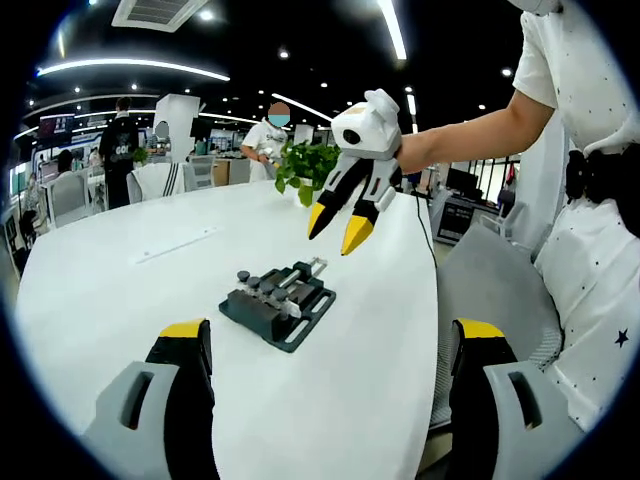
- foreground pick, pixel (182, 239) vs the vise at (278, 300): the vise at (278, 300)
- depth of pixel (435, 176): 197.5 inches
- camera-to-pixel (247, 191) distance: 43.5 inches
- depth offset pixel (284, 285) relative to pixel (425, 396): 5.4 inches
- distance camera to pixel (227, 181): 168.6 inches
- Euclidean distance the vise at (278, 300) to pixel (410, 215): 37.8 inches
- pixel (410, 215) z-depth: 41.6 inches
